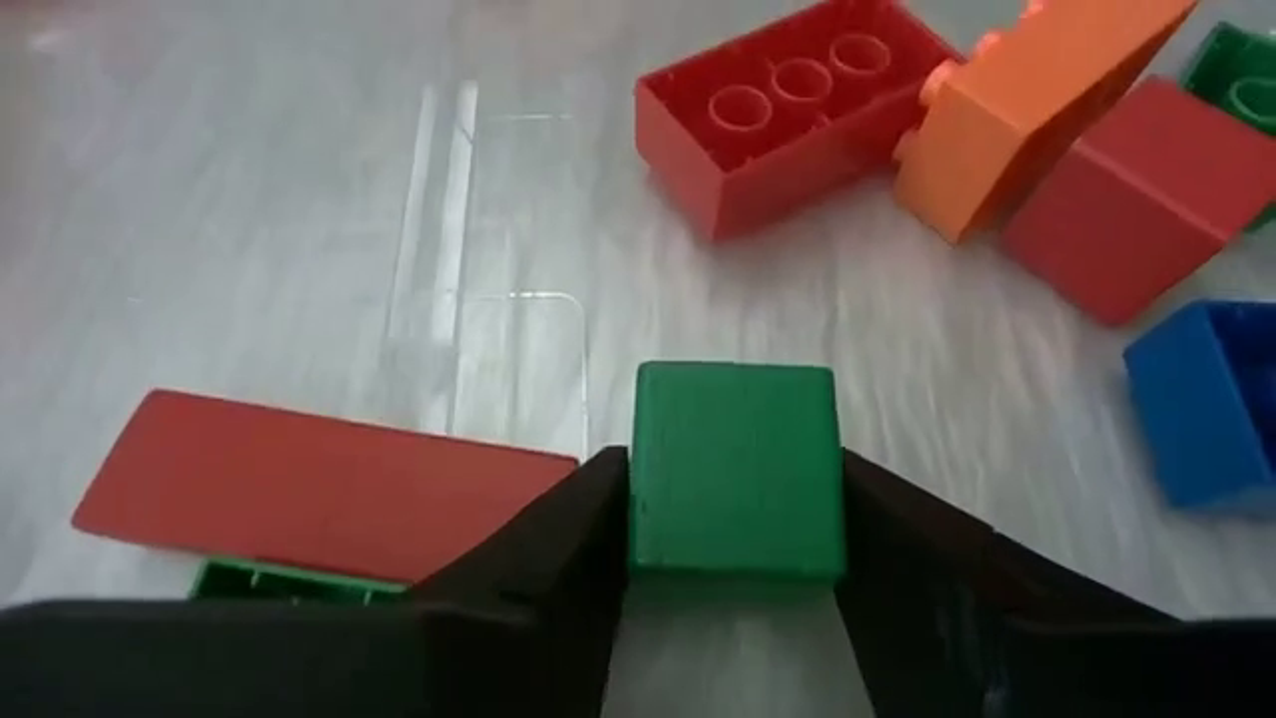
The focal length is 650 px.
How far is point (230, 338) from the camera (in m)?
0.130
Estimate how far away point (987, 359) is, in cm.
13.1
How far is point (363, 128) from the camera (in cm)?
15.6
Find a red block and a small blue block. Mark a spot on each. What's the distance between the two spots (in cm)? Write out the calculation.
Red block: at (778, 116), depth ≈ 13.5 cm
Small blue block: at (1203, 359), depth ≈ 10.8 cm
Offset in the image plane ≈ 8.4 cm
Depth offset = 13.5 - 10.8 = 2.7 cm
Straight-line distance = √(offset in the image plane² + depth offset²) = √(8.4² + 2.7²) = 8.8 cm
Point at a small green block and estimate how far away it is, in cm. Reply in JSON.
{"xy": [1229, 72], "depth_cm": 14.0}
